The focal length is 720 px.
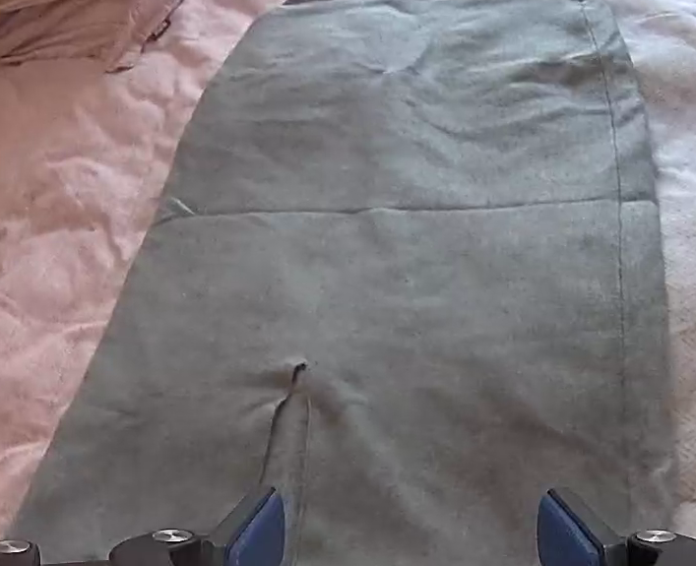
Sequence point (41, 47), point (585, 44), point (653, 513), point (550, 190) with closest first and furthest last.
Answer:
1. point (653, 513)
2. point (550, 190)
3. point (585, 44)
4. point (41, 47)

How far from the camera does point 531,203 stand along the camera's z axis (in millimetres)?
560

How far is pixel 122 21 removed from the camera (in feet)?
2.775

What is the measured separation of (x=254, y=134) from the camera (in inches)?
27.60

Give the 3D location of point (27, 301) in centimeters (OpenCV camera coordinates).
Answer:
(-30.8, 1.4, 65.6)

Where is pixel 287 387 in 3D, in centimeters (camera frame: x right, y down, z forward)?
(-4.2, 7.2, 50.3)

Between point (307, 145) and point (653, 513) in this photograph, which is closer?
point (653, 513)

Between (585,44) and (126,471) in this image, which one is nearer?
(126,471)

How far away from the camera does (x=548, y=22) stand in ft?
2.248

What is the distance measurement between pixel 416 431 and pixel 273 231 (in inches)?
9.15

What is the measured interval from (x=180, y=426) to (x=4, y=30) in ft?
2.363

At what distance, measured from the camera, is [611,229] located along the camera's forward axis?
51.2 cm

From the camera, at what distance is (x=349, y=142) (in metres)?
0.663

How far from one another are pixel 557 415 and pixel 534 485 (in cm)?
4.8

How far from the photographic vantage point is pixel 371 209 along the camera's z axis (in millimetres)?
603

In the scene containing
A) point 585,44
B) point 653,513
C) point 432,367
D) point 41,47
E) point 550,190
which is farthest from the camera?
point 41,47

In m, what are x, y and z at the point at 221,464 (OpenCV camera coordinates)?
(-0.087, 0.122, 0.485)

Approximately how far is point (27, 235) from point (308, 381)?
1.317ft

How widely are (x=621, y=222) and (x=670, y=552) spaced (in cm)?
46.4

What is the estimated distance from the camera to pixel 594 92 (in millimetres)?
617

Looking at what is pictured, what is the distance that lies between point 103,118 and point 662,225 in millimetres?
606

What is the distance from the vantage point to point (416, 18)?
2.451 ft

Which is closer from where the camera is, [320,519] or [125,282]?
[320,519]
